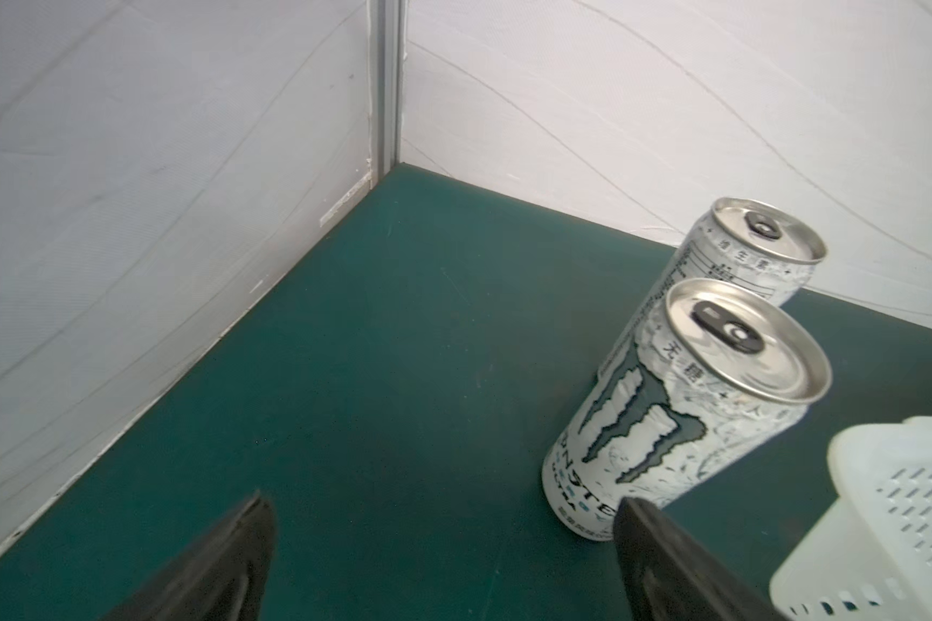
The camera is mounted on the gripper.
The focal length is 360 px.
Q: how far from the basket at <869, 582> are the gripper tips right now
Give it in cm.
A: Roughly 16.6 cm.
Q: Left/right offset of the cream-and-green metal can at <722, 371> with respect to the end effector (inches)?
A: Right 3.4 in.
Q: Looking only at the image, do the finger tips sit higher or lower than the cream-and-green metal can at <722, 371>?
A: Lower.
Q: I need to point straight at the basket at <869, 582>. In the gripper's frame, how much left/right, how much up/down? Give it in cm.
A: Right 15.6 cm, then down 5.5 cm.
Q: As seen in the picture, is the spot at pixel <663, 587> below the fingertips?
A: Yes.
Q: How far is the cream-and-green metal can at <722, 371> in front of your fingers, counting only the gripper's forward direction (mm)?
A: Roughly 32 mm.
